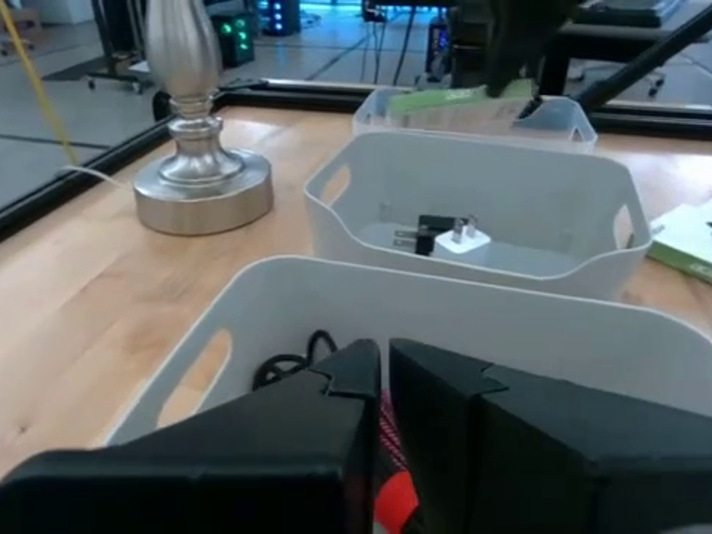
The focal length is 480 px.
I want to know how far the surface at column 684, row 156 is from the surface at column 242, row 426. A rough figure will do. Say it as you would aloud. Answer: sixty-five centimetres
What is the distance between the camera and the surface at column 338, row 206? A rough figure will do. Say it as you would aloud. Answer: thirty-six centimetres
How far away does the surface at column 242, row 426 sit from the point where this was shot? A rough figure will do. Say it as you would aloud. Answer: five centimetres
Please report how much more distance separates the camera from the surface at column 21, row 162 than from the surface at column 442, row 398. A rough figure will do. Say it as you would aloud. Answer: two hundred twenty-three centimetres
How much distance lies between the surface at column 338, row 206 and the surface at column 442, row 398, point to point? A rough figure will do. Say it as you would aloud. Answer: thirty centimetres
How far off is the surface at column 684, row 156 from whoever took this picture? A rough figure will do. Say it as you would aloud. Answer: fifty-six centimetres
